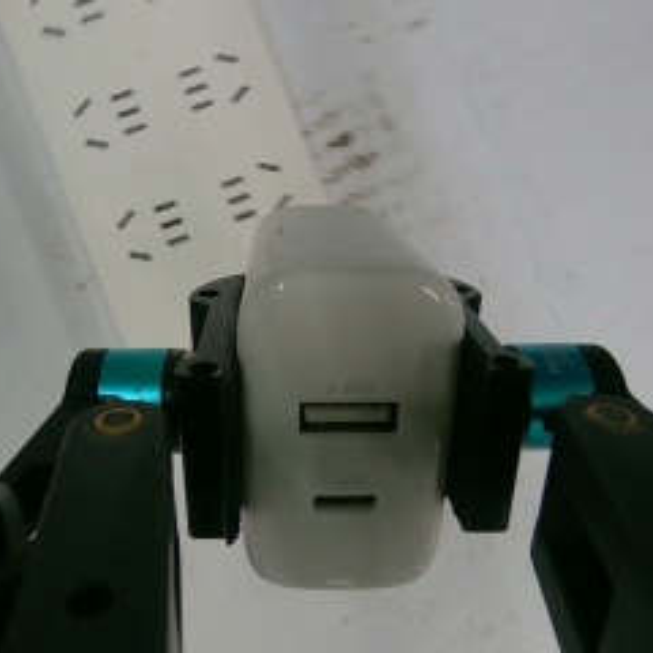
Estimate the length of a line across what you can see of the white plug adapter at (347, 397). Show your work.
Physical size ≈ 3.2 cm
Endpoints: (243, 397), (453, 397)
Size in pixels = 453 − 243 = 210 px
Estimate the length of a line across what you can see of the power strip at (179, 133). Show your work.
Physical size ≈ 8.4 cm
Endpoints: (63, 180), (283, 93)
Size in pixels = √((283 − 63)² + (180 − 93)²) = 237 px
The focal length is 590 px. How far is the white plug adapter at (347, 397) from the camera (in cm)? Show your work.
Depth = focal length × physical size ÷ size in pixels = 590 × 3.2 ÷ 210 = 9.0 cm
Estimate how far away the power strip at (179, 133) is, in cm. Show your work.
Depth = focal length × physical size ÷ size in pixels = 590 × 8.4 ÷ 237 = 20.9 cm
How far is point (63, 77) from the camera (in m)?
0.205
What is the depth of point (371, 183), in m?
0.244
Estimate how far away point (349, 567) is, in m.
0.097
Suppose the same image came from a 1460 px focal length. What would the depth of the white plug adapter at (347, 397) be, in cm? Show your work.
Depth = focal length × physical size ÷ size in pixels = 1460 × 3.2 ÷ 210 = 22.2 cm
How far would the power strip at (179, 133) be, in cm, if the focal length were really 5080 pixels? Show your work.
Depth = focal length × physical size ÷ size in pixels = 5080 × 8.4 ÷ 237 = 180.1 cm
